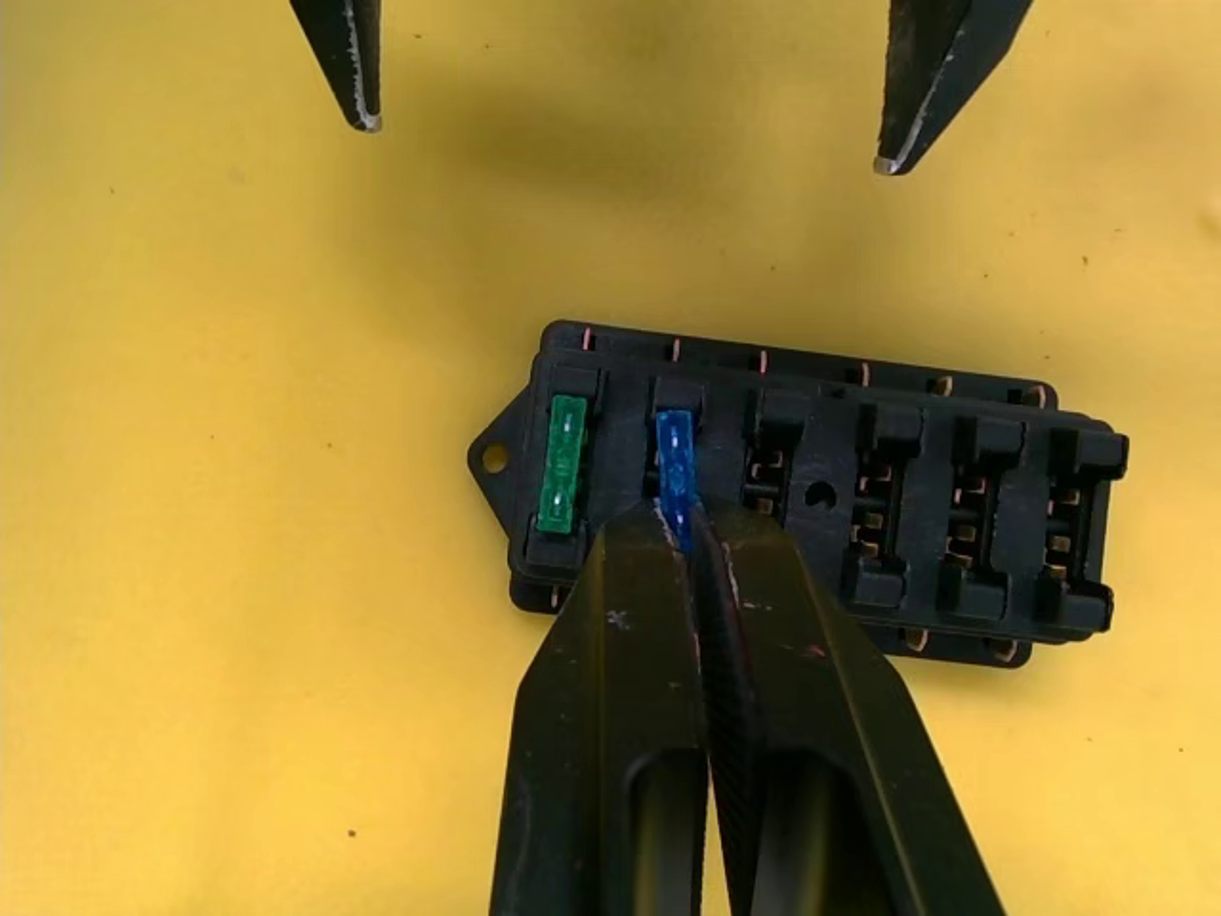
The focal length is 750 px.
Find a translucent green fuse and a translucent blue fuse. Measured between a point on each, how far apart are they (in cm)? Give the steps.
Translucent green fuse: at (558, 464), depth ≈ 11.0 cm
Translucent blue fuse: at (674, 468), depth ≈ 10.5 cm
Gap across the image ≈ 1.7 cm
Depth gap = 11.0 − 10.5 = 0.5 cm
Total distance = √(gap across the image² + depth gap²) = √(1.7² + 0.5²) = 1.8 cm
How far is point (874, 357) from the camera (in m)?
0.139
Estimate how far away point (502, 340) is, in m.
0.136
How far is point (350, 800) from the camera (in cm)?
13.2
